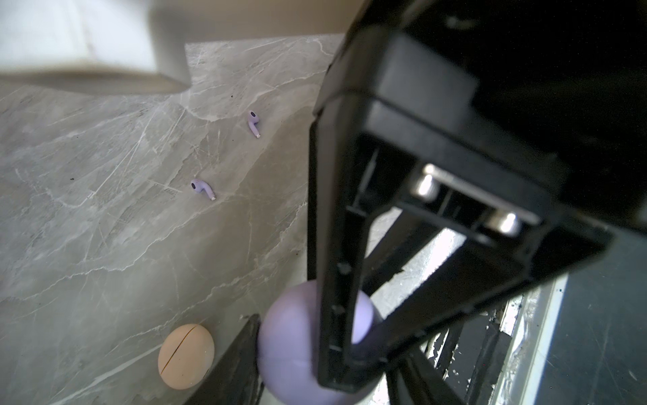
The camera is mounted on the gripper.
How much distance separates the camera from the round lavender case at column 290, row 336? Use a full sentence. Seen from the camera, the round lavender case at column 290, row 336 lies at a depth of 7.6 centimetres.
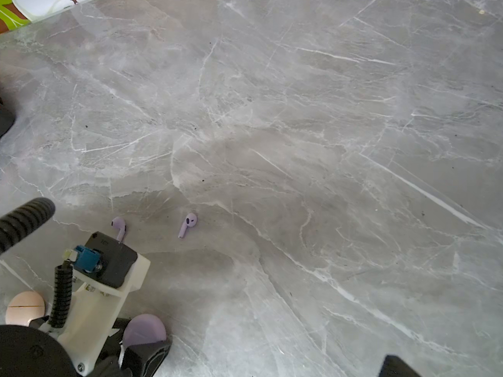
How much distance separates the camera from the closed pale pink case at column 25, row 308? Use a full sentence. Seen from the camera, the closed pale pink case at column 25, row 308 lies at a depth of 32.8 centimetres.
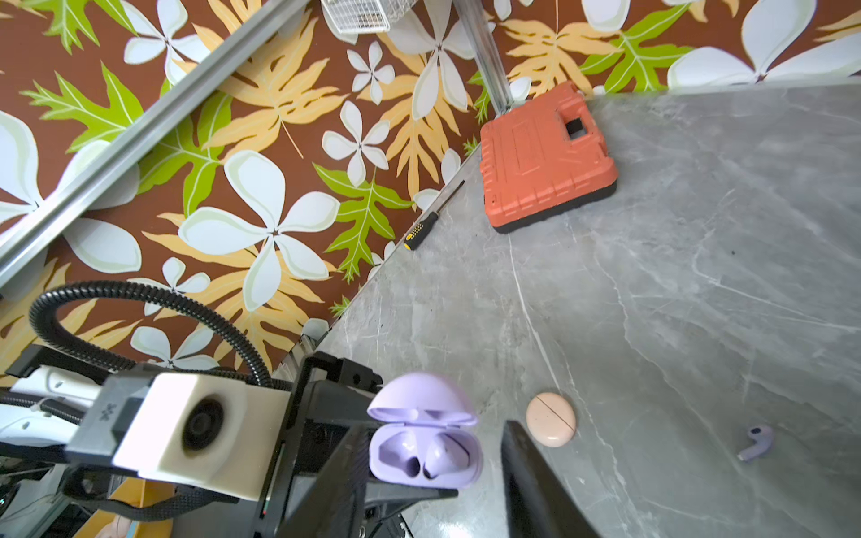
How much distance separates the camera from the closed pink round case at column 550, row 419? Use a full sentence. Seen from the camera, the closed pink round case at column 550, row 419 lies at a depth of 31.6 centimetres.
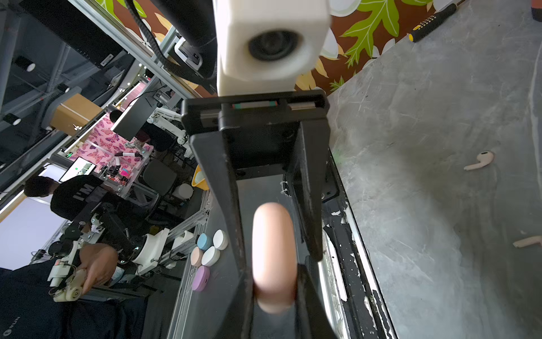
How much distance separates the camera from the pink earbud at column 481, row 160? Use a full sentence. Seen from the camera, the pink earbud at column 481, row 160 lies at a depth of 26.5 centimetres.
